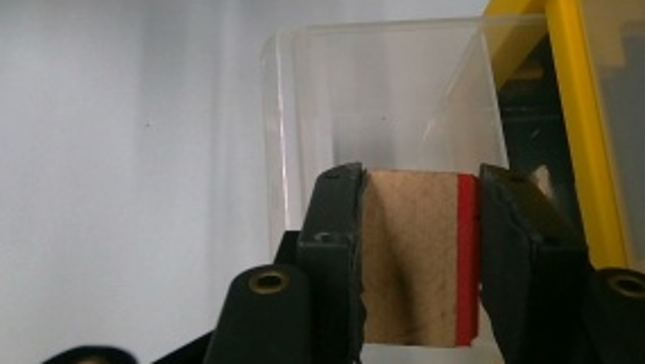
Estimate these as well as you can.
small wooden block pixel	(413,256)
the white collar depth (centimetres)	not visible
